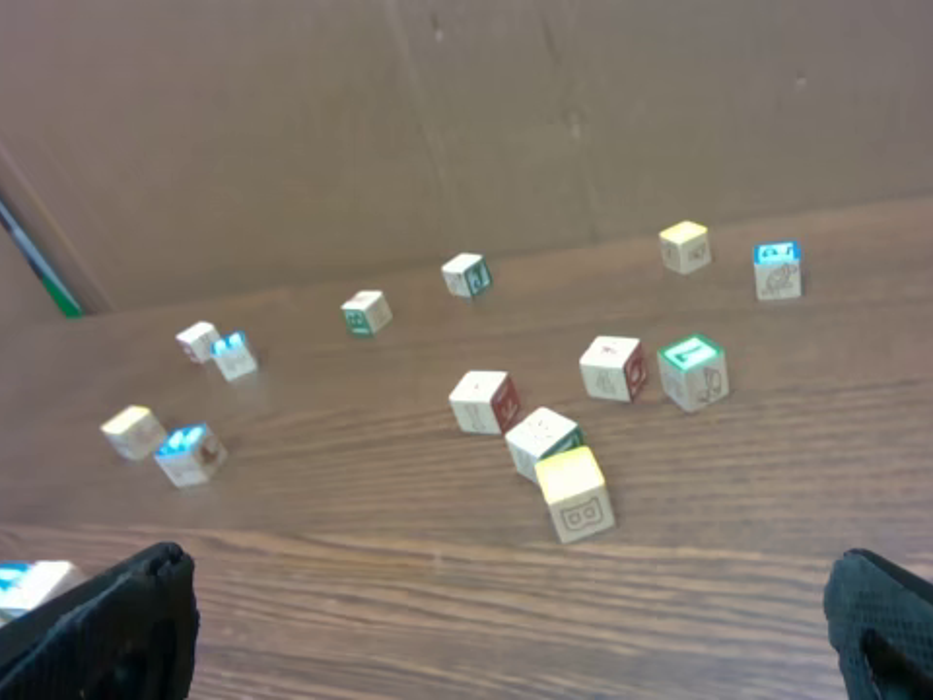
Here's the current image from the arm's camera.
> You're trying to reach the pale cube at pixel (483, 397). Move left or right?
Left
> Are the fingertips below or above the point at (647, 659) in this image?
Above
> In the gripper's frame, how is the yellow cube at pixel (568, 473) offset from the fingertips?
Right by 0.019 m; down by 0.116 m; forward by 0.187 m
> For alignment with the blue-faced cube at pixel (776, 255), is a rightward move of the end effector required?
Yes
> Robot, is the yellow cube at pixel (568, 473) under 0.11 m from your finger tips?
No
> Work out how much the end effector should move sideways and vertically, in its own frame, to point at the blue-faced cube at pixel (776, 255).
Right by 0.171 m; down by 0.053 m
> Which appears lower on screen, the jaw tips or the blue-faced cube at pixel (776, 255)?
The jaw tips
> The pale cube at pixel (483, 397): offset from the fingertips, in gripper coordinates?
Left by 0.029 m; down by 0.120 m; forward by 0.271 m
